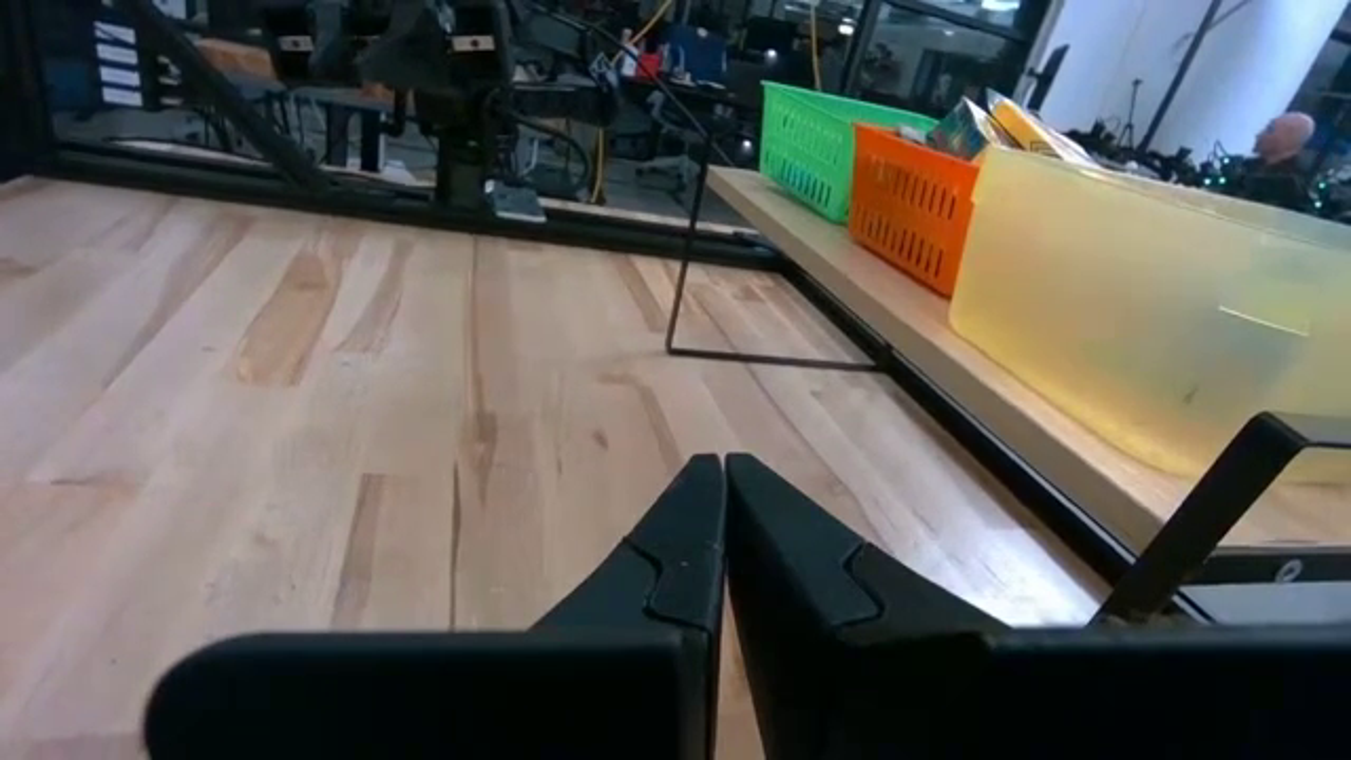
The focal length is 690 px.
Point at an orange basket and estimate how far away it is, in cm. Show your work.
Location: (912, 182)
Edge pixels: (892, 262), (919, 146)
Size in pixels = √((919 - 892)² + (262 - 146)²) = 119 px
True size ≈ 5.5 cm
Distance = focal length · true size / size in pixels = 690 · 5.5 / 119 = 31.9 cm
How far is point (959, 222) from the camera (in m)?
0.289
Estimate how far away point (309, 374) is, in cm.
40.8
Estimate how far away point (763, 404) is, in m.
0.502
